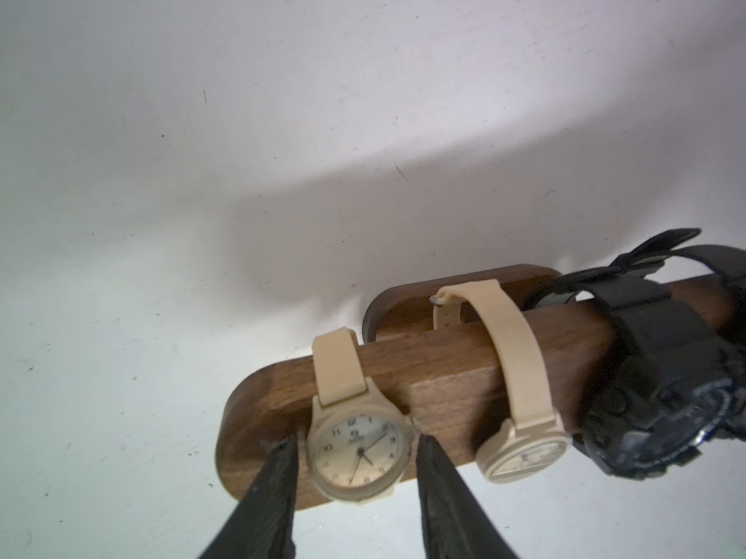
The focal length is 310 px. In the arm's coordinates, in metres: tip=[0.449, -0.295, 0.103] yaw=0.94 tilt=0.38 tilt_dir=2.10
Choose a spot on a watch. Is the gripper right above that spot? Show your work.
Watch: at (361, 452)
Going straight down, the gripper lands at: (360, 452)
Offset right in the picture ≈ -0.001 m
Offset up in the picture ≈ 0.003 m
Picture right, in the arm's axes = (cos(yaw), sin(yaw)) = (cos(0.94), sin(0.94)) = (0.590, 0.808)
Picture up, in the arm's axes = (-sin(yaw), cos(yaw)) = (-0.808, 0.590)
Move = offset right × picture right + offset up × picture up = -0.001 × (0.590, 0.808) + 0.003 × (-0.808, 0.590) = (-0.003, 0.001) m
New position = tip + move = (0.449, -0.295) + (-0.003, 0.001) = (0.446, -0.294) m
Length of the move = √((-0.003)² + 0.001²) = 0.003 m
Lined up (within 0.02 m)? 0.003 < 0.02, so yes
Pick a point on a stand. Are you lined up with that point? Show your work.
Stand: at (445, 382)
Going straight down, the gripper lands at: (360, 452)
Offset right in the picture ≈ 0.027 m
Offset up in the picture ≈ 0.019 m
Picture right, in the arm's axes = (cos(yaw), sin(yaw)) = (cos(0.94), sin(0.94)) = (0.590, 0.808)
Picture up, in the arm's axes = (-sin(yaw), cos(yaw)) = (-0.808, 0.590)
Move = offset right × picture right + offset up × picture up = 0.027 × (0.590, 0.808) + 0.019 × (-0.808, 0.590) = (0.001, 0.033) m
New position = tip + move = (0.449, -0.295) + (0.001, 0.033) = (0.450, -0.262) m
Length of the move = √(0.001² + 0.033²) = 0.033 m
Lined up (within 0.02 m)? 0.033 ≥ 0.02, so no
